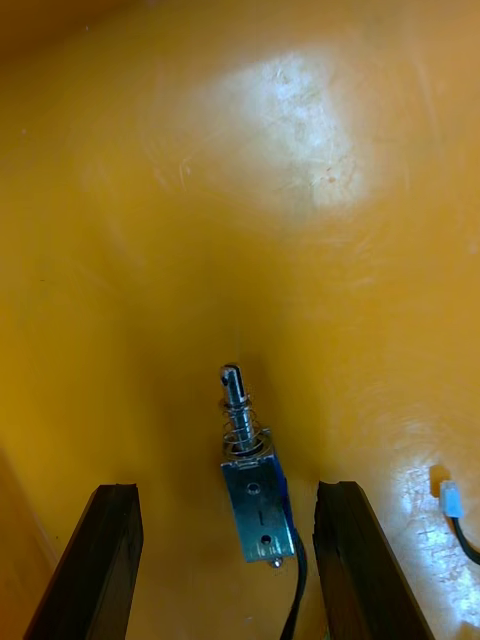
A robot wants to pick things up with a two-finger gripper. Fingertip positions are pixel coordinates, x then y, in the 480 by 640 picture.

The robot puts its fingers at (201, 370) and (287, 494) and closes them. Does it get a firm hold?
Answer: No

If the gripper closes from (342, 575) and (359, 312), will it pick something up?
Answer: No

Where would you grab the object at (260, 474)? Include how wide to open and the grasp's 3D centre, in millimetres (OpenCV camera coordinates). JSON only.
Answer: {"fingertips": [[187, 473], [323, 449]], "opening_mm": 38, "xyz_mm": [7, 41, 107]}

